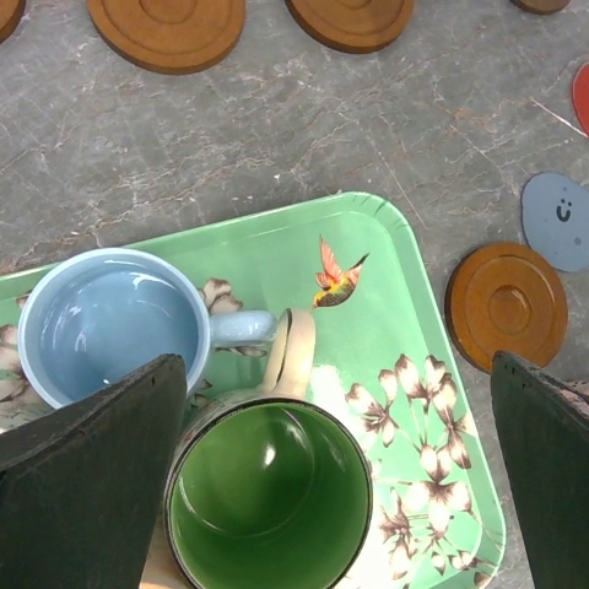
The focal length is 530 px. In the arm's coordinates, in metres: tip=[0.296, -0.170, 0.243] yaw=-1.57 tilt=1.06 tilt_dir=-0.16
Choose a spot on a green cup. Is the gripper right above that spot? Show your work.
Green cup: at (270, 491)
Where the gripper would land: (258, 372)
Error right in the image ≈ 0.016 m
Error up in the image ≈ -0.077 m
Image right, in the arm's axes = (cos(yaw), sin(yaw)) = (cos(-1.57), sin(-1.57)) = (0.001, -1.000)
Image up, in the arm's axes = (-sin(yaw), cos(yaw)) = (1.000, 0.001)
Move = error right * image right + error up * image up = 0.016 * (0.001, -1.000) + (-0.077) * (1.000, 0.001) = (-0.077, -0.016) m
Goal = tip + move = (0.296, -0.170) + (-0.077, -0.016) = (0.219, -0.186) m
Distance to move = sqrt((-0.077)^2 + (-0.016)^2) = 0.079 m
Lined up (within 0.02 m)? 0.079 >= 0.02, so no
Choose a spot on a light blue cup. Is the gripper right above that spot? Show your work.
Light blue cup: at (114, 312)
Where the gripper would land: (258, 372)
Error right in the image ≈ -0.087 m
Error up in the image ≈ 0.039 m
Image right, in the arm's axes = (cos(yaw), sin(yaw)) = (cos(-1.57), sin(-1.57)) = (0.001, -1.000)
Image up, in the arm's axes = (-sin(yaw), cos(yaw)) = (1.000, 0.001)
Move = error right * image right + error up * image up = -0.087 * (0.001, -1.000) + 0.039 * (1.000, 0.001) = (0.039, 0.087) m
Goal = tip + move = (0.296, -0.170) + (0.039, 0.087) = (0.335, -0.083) m
Distance to move = sqrt(0.039^2 + 0.087^2) = 0.095 m
Lined up (within 0.02 m)? 0.095 >= 0.02, so no
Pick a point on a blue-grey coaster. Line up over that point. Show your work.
Blue-grey coaster: at (560, 205)
Where the gripper would land: (258, 372)
Error right in the image ≈ 0.268 m
Error up in the image ≈ 0.146 m
Image right, in the arm's axes = (cos(yaw), sin(yaw)) = (cos(-1.57), sin(-1.57)) = (0.001, -1.000)
Image up, in the arm's axes = (-sin(yaw), cos(yaw)) = (1.000, 0.001)
Move = error right * image right + error up * image up = 0.268 * (0.001, -1.000) + 0.146 * (1.000, 0.001) = (0.146, -0.268) m
Goal = tip + move = (0.296, -0.170) + (0.146, -0.268) = (0.442, -0.438) m
Distance to move = sqrt(0.146^2 + (-0.268)^2) = 0.305 m
Lined up before moving (within 0.02 m)? 0.305 >= 0.02, so no
